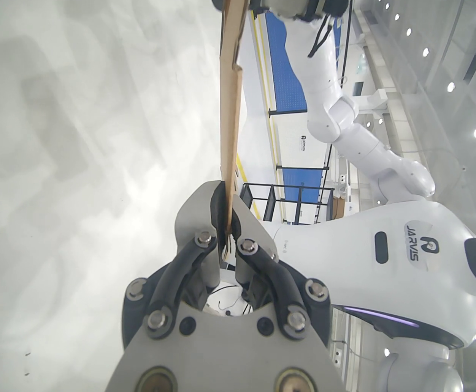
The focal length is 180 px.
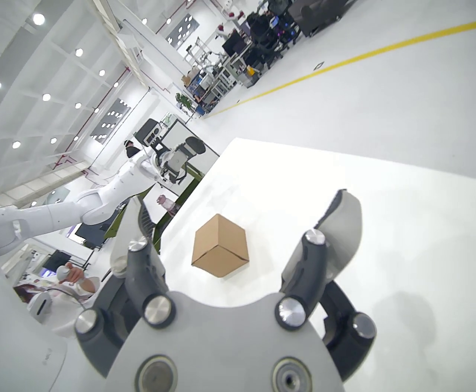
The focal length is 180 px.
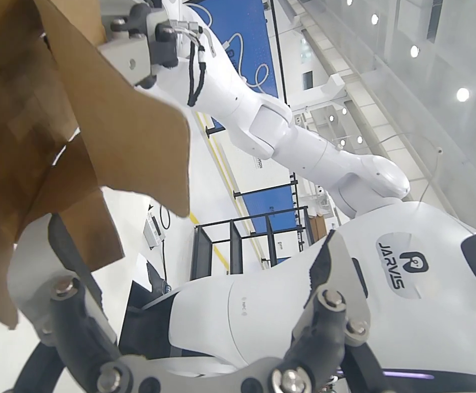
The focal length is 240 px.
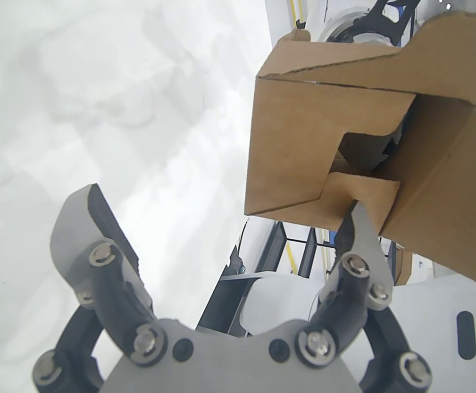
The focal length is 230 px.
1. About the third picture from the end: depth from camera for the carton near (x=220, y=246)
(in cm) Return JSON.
{"answer_cm": 31.9}
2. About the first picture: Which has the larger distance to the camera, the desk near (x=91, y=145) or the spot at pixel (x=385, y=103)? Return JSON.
{"answer": "spot at pixel (x=385, y=103)"}
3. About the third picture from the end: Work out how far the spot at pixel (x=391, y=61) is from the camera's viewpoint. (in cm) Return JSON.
{"answer_cm": 124.7}
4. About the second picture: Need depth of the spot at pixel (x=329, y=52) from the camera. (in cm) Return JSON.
{"answer_cm": 218.2}
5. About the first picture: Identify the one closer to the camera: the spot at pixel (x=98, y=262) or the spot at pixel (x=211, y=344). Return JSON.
{"answer": "spot at pixel (x=211, y=344)"}
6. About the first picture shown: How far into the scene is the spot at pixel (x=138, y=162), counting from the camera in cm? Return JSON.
{"answer_cm": 26.7}
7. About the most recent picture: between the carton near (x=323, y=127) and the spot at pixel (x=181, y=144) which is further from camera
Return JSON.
{"answer": "spot at pixel (x=181, y=144)"}
